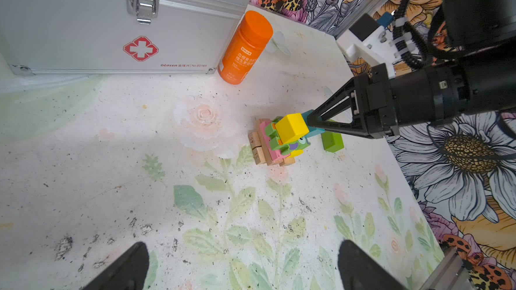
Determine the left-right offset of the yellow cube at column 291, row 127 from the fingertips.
6.7 centimeters right
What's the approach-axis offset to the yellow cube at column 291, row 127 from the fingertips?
18.8 centimeters
